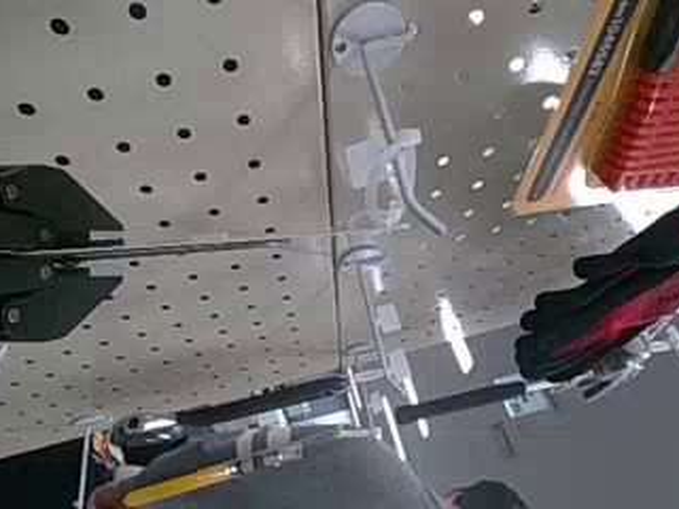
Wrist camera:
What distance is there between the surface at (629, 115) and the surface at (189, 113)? 174 millimeters
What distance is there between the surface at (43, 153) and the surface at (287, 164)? 117 millimeters
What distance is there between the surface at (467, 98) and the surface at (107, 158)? 185 millimeters
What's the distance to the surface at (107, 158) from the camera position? 213 millimeters
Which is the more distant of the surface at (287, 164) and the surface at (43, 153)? the surface at (287, 164)
